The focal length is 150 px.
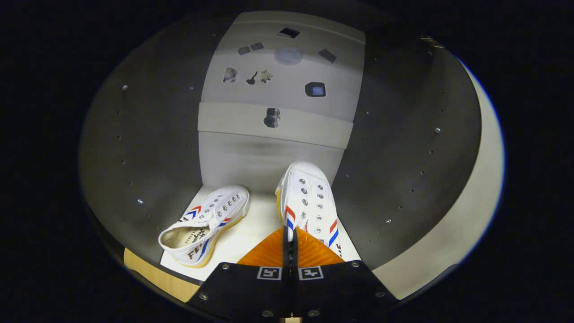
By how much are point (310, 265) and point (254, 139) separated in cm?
27.0

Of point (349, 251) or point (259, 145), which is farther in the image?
point (259, 145)

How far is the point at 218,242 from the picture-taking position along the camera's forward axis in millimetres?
190

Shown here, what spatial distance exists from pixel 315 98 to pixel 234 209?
28.6cm

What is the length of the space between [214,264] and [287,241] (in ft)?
0.493

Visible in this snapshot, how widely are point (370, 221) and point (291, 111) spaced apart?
0.273 metres

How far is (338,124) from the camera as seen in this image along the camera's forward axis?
290 mm

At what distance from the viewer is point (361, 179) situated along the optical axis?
0.253 meters

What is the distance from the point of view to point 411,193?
135 millimetres

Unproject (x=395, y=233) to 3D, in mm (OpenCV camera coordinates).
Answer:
(142, 103, 144)

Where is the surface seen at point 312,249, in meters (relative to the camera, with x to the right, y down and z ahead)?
(0.016, 0.072, 0.095)

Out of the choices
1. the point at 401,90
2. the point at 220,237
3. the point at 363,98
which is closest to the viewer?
the point at 401,90

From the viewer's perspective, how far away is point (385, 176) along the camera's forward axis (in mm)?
191

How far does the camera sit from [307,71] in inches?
9.29

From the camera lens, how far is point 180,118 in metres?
0.188

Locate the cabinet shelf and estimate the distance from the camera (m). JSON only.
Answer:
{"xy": [255, 233], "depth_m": 0.233}

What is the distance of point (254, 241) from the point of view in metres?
0.214

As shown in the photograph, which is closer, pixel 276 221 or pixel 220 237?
pixel 220 237
